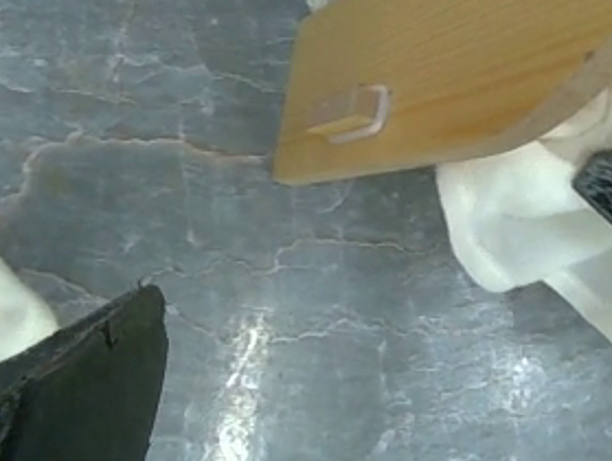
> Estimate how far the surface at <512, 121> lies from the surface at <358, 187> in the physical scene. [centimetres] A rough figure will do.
16
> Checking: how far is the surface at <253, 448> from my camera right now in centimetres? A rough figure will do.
32
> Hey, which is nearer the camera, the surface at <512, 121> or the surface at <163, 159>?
surface at <512, 121>
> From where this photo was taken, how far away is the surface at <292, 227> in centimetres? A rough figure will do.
33
